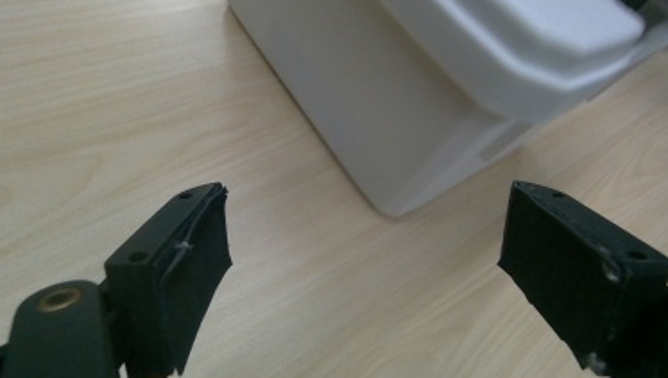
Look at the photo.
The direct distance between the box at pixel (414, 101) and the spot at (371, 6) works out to 4.3 centimeters.
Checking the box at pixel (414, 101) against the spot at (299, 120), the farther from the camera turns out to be the spot at (299, 120).
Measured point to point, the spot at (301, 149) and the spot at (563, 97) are 15.0 centimeters apart.
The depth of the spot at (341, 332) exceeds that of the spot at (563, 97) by 7.0 centimeters.
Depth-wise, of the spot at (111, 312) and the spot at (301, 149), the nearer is the spot at (111, 312).
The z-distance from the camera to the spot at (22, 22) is 23.1 centimeters.
